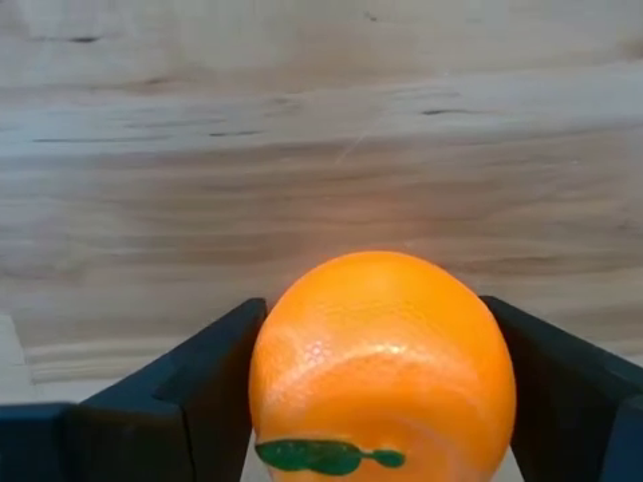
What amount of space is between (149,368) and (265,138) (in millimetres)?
57

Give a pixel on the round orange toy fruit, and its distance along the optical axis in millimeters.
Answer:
(382,364), 70 millimeters

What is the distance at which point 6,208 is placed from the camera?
109 millimetres

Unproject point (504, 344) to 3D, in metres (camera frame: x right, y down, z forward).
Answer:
(0.035, 0.020, 0.081)

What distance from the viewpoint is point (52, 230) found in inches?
4.34

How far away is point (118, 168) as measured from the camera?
0.106 metres

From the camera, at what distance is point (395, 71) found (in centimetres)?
9.8

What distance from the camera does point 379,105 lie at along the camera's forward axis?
0.327 feet

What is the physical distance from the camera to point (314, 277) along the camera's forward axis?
0.277ft

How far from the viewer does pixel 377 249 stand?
0.108 metres

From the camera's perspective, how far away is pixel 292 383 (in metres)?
0.072

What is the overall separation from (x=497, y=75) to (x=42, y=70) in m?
0.104

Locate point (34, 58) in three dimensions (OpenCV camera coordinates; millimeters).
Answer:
(-65, -41, 100)

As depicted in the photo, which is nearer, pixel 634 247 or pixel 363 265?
pixel 363 265

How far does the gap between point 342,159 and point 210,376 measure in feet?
0.188

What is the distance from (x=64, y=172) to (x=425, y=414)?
0.321ft

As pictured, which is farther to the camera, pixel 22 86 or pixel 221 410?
pixel 22 86

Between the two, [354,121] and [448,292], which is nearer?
[448,292]
